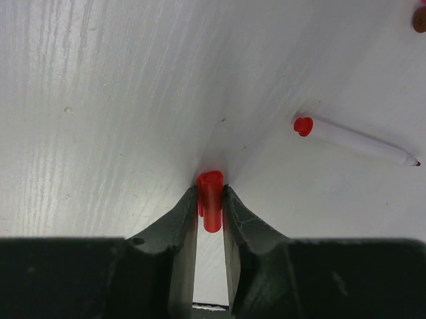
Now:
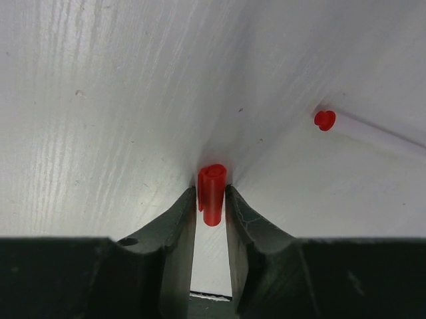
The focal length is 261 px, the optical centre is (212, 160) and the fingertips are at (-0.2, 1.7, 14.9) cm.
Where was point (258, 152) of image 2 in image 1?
[244, 159]
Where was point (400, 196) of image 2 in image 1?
[382, 196]
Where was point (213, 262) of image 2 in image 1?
[207, 270]
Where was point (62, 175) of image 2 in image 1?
[53, 189]
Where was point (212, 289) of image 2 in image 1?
[207, 299]
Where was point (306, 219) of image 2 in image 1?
[296, 221]
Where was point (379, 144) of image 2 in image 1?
[356, 147]
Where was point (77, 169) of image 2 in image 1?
[68, 183]
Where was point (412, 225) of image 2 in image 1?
[397, 224]
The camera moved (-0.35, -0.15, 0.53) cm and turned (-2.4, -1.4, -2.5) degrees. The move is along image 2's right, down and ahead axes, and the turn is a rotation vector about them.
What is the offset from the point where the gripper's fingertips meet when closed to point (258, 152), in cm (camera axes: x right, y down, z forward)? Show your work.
Match in image 1: (244, 159)
Lens distortion: small
Without the rotation = (244, 159) rotated by (2.4, 1.4, 2.5) degrees = (251, 150)
Shift in x = 251 - 258 = -7 px, too small to triangulate
Depth: about 13.4 cm
Right of the camera = (x - centre x) * depth / focal length = (258 - 212) * 13.4 / 261 = 2.4 cm
Down from the camera = (y - centre y) * depth / focal length = (152 - 160) * 13.4 / 261 = -0.4 cm
Offset = (right, down, depth) - fingertips = (2.4, -0.4, 13.4) - (-0.2, 1.7, 14.9) = (2.6, -2.1, -1.5) cm
Is that point where the fingertips would close? no
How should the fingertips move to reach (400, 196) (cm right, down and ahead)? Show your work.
Match in image 1: (382, 196)
Lens distortion: small
Without the rotation = (382, 196) rotated by (2.4, 1.4, 2.5) degrees = (389, 193)
Shift in x = 389 - 400 = -11 px
Pixels from centre = 389 - 212 = 177 px
Depth = (focal length * move right - pixels from centre * move ahead) / shift = (261 * (-0.35) - 177 * 0.53) / (-11) = (-91.35 - 93.81) / (-11) = -185.16 / (-11) = 16.8 cm
Right of the camera = (x - centre x) * depth / focal length = (400 - 212) * 16.8 / 261 = 12.1 cm
Down from the camera = (y - centre y) * depth / focal length = (196 - 160) * 16.8 / 261 = 2.3 cm
Offset = (right, down, depth) - fingertips = (12.1, 2.3, 16.8) - (-0.2, 1.7, 14.9) = (12.3, 0.6, 1.9) cm
Is that point where the fingertips would close? no
